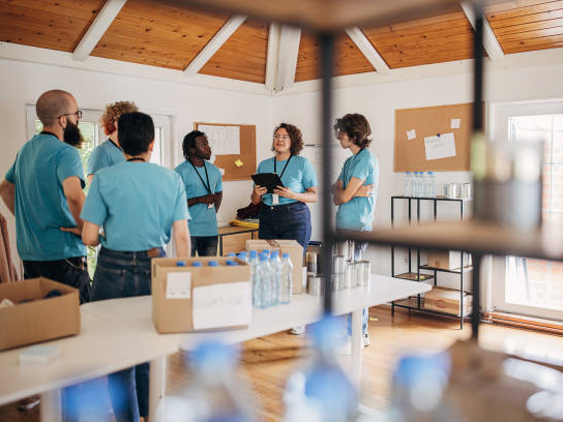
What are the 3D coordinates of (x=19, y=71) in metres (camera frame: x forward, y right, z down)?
(4.01, -2.03, -1.08)

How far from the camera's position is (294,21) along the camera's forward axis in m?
0.99

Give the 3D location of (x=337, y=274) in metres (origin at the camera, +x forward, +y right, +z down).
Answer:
(2.63, 0.29, 0.33)

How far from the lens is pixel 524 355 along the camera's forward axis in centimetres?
90

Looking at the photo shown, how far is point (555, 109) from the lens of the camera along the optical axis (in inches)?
167

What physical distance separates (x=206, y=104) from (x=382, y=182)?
201 cm

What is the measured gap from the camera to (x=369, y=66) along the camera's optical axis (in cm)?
515

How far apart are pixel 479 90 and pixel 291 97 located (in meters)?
5.07

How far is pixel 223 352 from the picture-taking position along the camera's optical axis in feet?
3.87

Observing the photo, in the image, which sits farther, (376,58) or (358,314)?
(376,58)

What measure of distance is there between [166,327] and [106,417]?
3.80ft

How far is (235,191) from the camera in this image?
576cm

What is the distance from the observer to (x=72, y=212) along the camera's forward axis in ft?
8.54

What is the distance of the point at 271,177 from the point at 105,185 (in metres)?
1.77

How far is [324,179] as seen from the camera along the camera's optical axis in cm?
104

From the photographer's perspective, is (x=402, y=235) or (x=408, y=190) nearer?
(x=402, y=235)

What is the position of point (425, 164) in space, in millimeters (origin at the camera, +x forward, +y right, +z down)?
(4909, 1393, -444)

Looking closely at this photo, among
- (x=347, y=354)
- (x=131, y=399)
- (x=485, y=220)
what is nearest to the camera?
(x=485, y=220)

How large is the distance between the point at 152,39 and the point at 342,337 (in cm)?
303

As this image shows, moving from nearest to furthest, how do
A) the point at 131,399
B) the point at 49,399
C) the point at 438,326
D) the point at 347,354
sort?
the point at 49,399
the point at 131,399
the point at 347,354
the point at 438,326

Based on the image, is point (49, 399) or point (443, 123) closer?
point (49, 399)

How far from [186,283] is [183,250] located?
0.53 meters

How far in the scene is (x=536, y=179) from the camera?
83cm
